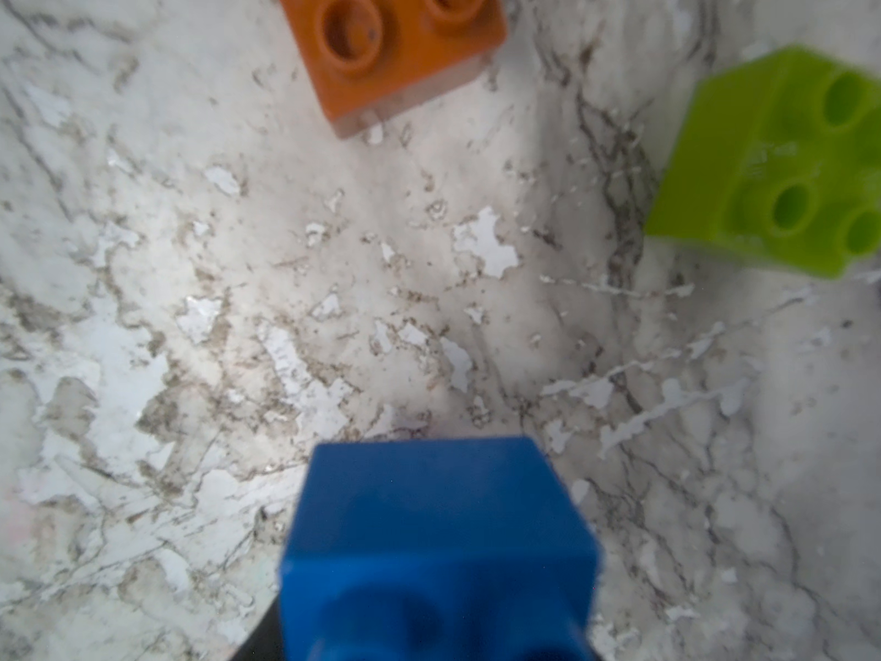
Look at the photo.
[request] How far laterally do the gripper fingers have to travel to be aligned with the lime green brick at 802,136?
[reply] right: 7.0 centimetres
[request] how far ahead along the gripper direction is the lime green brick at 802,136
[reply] 1.1 centimetres
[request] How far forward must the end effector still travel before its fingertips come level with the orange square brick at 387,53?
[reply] 0.7 centimetres
